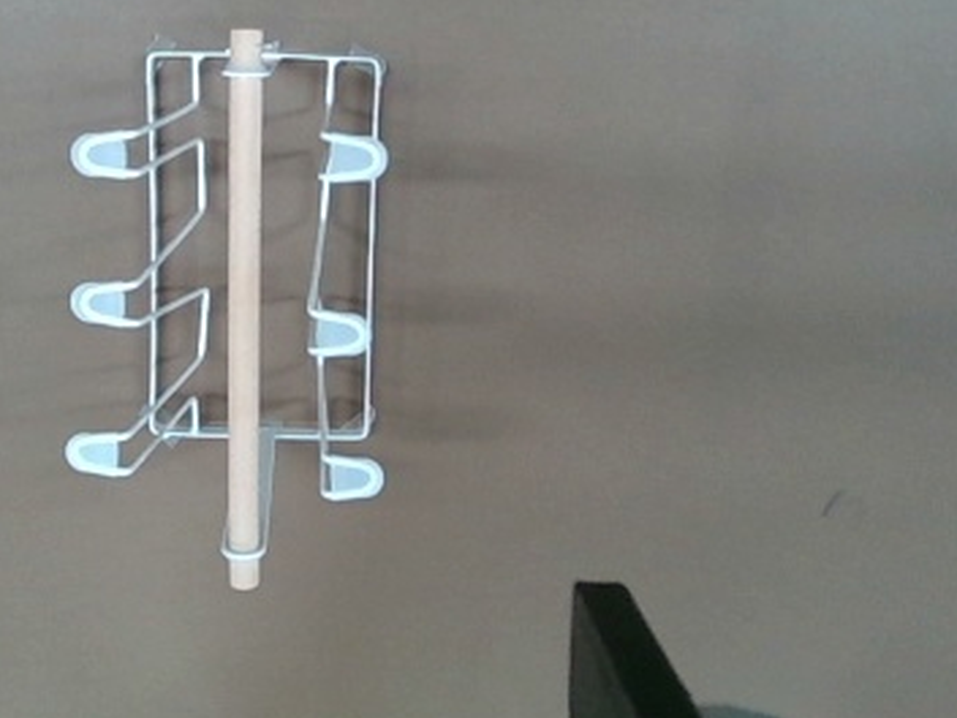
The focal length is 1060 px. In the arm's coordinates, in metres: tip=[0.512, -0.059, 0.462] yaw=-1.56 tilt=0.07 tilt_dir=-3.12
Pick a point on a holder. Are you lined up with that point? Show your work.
Holder: at (237, 276)
Going straight down, the gripper lands at: (308, 229)
Error right in the picture ≈ -0.027 m
Error up in the picture ≈ 0.005 m, ignoring height (the point only appears below the landing spot because of the viewpoint)
Picture right, in the arm's axes = (cos(yaw), sin(yaw)) = (cos(-1.56), sin(-1.56)) = (0.011, -1.000)
Picture up, in the arm's axes = (-sin(yaw), cos(yaw)) = (1.000, 0.011)
Move = error right × picture right + error up × picture up = -0.027 × (0.011, -1.000) + 0.005 × (1.000, 0.011) = (0.005, 0.027) m
Target = tip + move = (0.512, -0.059) + (0.005, 0.027) = (0.517, -0.032) m
Distance to move = √(0.005² + 0.027²) = 0.027 m
Lined up (within 0.02 m)? 0.027 ≥ 0.02, so no
